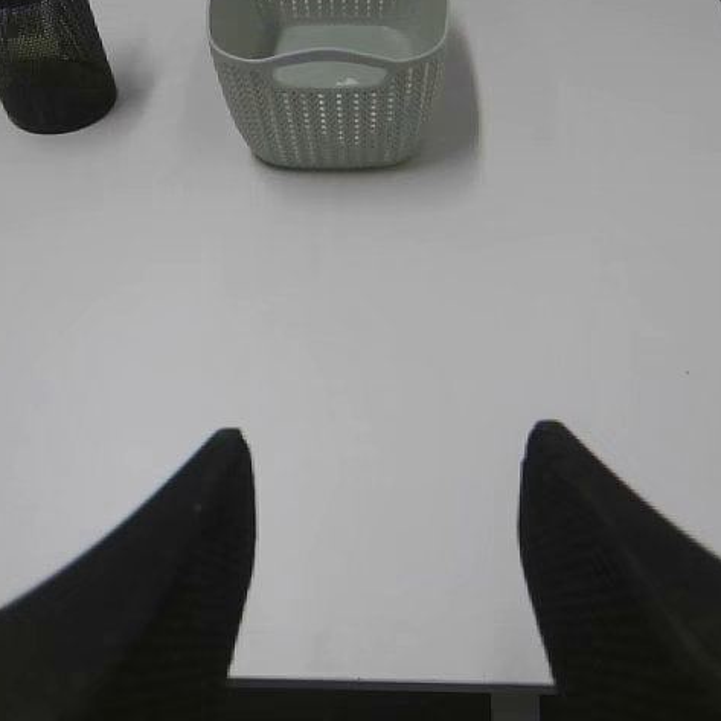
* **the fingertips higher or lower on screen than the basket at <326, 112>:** lower
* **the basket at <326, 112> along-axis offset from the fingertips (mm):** 357
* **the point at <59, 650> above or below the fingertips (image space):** below
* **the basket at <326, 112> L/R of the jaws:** left
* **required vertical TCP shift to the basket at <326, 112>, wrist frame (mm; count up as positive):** +6
